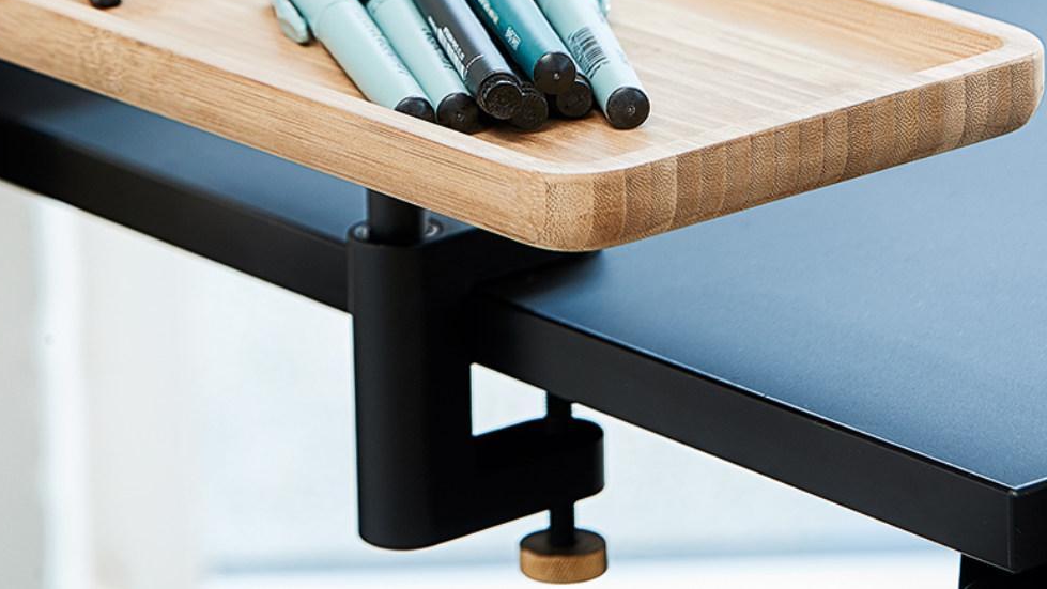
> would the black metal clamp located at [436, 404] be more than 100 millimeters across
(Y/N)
N
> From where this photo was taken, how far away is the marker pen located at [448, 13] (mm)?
approximately 978 millimeters
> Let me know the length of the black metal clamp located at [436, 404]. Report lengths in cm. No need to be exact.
approximately 12 centimeters
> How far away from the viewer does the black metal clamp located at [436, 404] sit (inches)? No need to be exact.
approximately 40 inches
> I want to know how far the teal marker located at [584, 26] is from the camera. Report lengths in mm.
approximately 976 millimeters
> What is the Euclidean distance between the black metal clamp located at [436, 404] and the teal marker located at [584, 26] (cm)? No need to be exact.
approximately 12 centimeters
